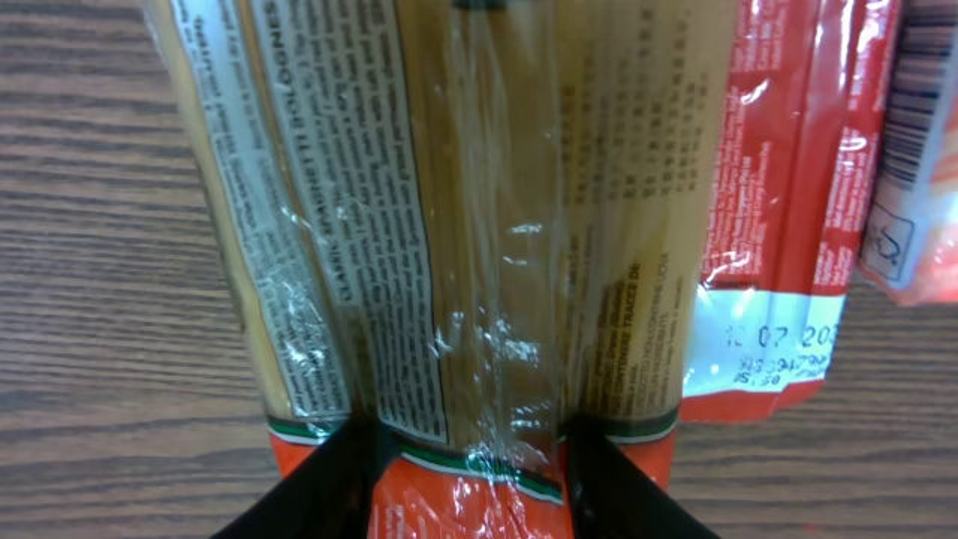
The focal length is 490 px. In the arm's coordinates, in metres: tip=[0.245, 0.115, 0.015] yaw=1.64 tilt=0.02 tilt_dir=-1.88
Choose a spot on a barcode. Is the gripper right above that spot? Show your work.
Barcode: at (909, 107)
Where the gripper would land: (473, 445)
Offset right in the picture ≈ 0.066 m
Offset up in the picture ≈ 0.063 m
Picture right, in the arm's axes = (cos(yaw), sin(yaw)) = (cos(1.64), sin(1.64)) = (-0.069, 0.998)
Picture up, in the arm's axes = (-sin(yaw), cos(yaw)) = (-0.998, -0.069)
Move = offset right · picture right + offset up · picture up = 0.066 · (-0.069, 0.998) + 0.063 · (-0.998, -0.069) = (-0.067, 0.062) m
Target = tip + move = (0.245, 0.115) + (-0.067, 0.062) = (0.178, 0.177) m
Length of the move = √((-0.067)² + 0.062²) = 0.091 m
Lined up (within 0.02 m)? 0.091 ≥ 0.02, so no
